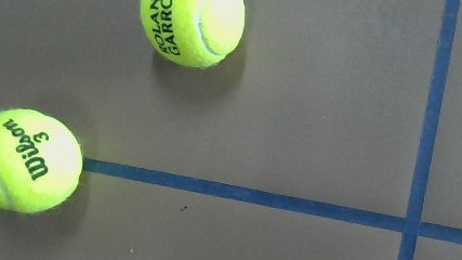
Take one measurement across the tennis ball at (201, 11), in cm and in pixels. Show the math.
True span ≈ 6.4 cm
Edge pixels: (141, 11), (243, 11)
Span in the image = 243 − 141 = 102 px
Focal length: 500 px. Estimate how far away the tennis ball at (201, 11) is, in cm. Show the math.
Depth = focal length × true span ÷ span in the image = 500 × 6.4 ÷ 102 = 31.4 cm
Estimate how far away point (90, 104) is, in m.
0.370
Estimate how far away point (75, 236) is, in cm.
36.1
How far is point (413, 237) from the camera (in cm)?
34.2
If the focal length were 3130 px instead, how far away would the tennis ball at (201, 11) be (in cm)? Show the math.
Depth = focal length × true span ÷ span in the image = 3130 × 6.4 ÷ 102 = 196.4 cm
